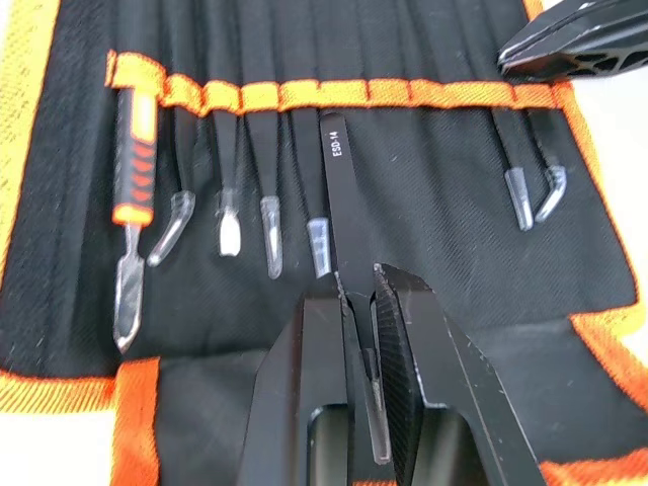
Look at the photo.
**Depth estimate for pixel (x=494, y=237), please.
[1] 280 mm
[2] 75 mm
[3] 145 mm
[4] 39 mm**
[3]

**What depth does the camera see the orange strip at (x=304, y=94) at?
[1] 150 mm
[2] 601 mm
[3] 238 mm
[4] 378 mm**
[1]

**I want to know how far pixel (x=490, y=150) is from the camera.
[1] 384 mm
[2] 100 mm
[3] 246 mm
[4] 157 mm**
[4]

